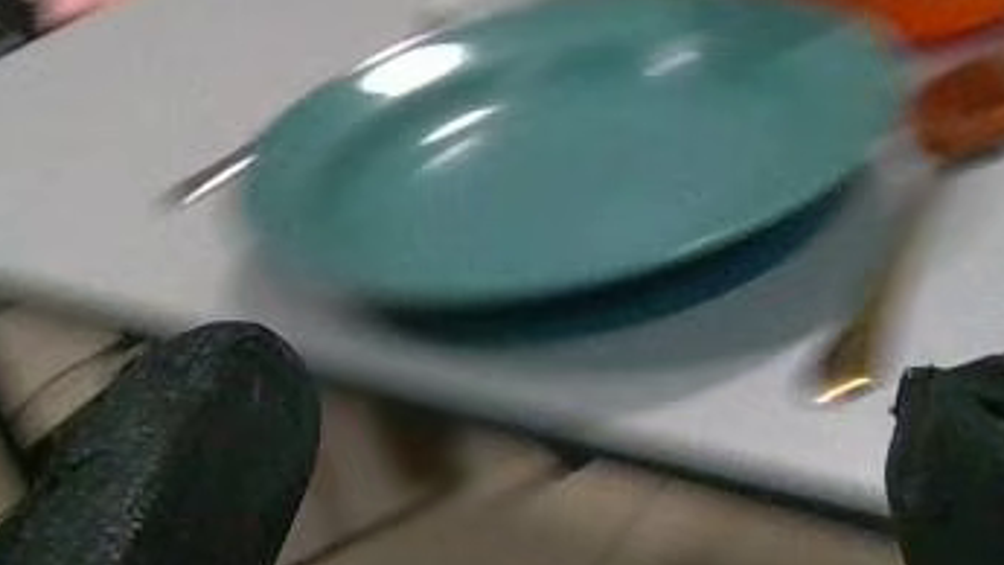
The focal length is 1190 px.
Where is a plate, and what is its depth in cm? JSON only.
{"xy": [571, 147], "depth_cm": 45.9}
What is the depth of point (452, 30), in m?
0.508
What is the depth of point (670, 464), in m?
0.325
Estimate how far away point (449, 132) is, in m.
0.481
